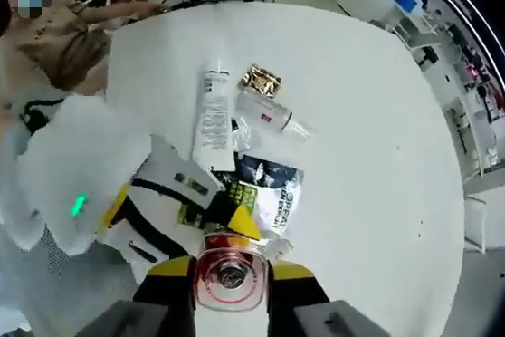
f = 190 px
| the white tube seen at x=215, y=121 grip opening (centimetres) | 5.2 |
| lens-to-cap seen at x=229, y=275 distance (centimetres) | 9.4 |
| spatial distance the white table seen at x=379, y=140 to the small red-labelled bottle seen at x=271, y=114 (centimetres) | 25.5 |
| nearer to lens (the white table seen at x=379, y=140 / the small red-labelled bottle seen at x=271, y=114) | small red-labelled bottle |
